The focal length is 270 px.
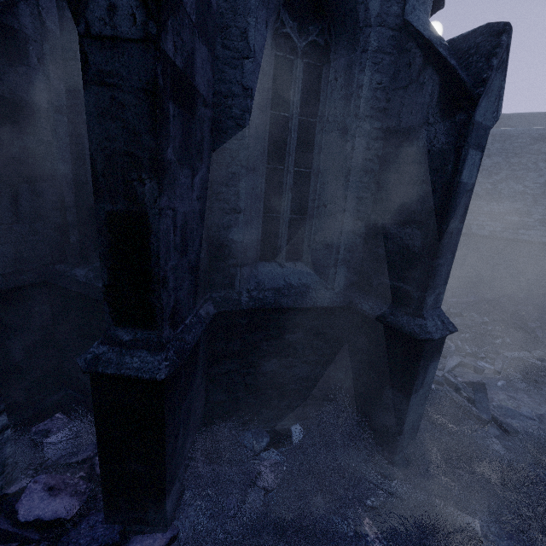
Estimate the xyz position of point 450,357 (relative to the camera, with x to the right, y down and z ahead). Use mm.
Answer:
(4597, 2172, 7055)

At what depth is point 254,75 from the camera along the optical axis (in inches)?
120

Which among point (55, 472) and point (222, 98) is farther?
point (55, 472)

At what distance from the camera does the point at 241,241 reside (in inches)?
137

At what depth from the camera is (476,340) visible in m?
7.74

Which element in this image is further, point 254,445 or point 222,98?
point 254,445

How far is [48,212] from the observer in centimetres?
400

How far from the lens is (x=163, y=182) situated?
6.72ft

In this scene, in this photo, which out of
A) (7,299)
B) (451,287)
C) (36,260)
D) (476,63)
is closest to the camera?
(476,63)

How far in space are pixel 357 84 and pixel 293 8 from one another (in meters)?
1.20

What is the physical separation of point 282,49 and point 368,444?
533cm

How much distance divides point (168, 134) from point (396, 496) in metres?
4.80

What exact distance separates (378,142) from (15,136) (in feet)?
15.4

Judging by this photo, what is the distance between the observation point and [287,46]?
11.1ft

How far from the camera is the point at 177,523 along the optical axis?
290 cm

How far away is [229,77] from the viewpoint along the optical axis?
2.95m

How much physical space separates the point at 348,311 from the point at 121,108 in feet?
11.5

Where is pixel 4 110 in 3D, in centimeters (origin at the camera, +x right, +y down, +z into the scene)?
(-333, -202, 339)

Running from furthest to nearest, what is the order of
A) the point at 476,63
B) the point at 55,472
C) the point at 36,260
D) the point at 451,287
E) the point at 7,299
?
the point at 451,287, the point at 36,260, the point at 7,299, the point at 55,472, the point at 476,63

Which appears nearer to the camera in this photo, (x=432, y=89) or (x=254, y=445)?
(x=432, y=89)

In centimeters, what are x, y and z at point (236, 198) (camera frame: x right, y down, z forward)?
(-44, -91, 332)

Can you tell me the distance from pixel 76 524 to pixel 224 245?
3.31m

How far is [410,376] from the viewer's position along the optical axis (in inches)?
135
